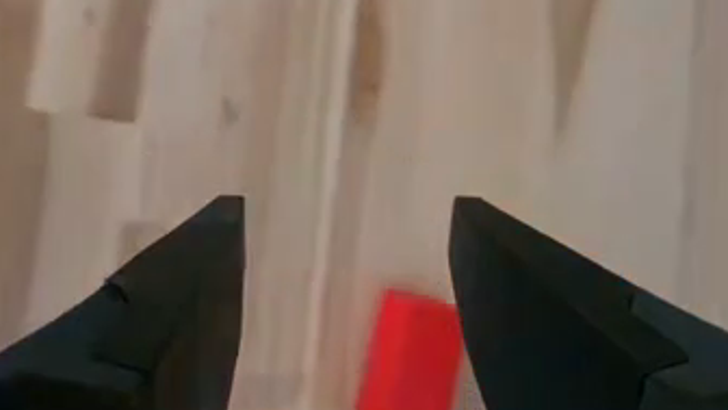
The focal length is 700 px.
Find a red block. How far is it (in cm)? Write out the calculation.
Pixel: (417, 339)
Edge pixels: (367, 366), (454, 385)
Size in pixels = √((454 − 367)² + (385 − 366)²) = 89 px
True size ≈ 3.6 cm
Depth = focal length × true size ÷ size in pixels = 700 × 3.6 ÷ 89 = 28.3 cm
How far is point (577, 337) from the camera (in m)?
0.071
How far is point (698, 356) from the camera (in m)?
0.062
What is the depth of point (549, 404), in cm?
7.6
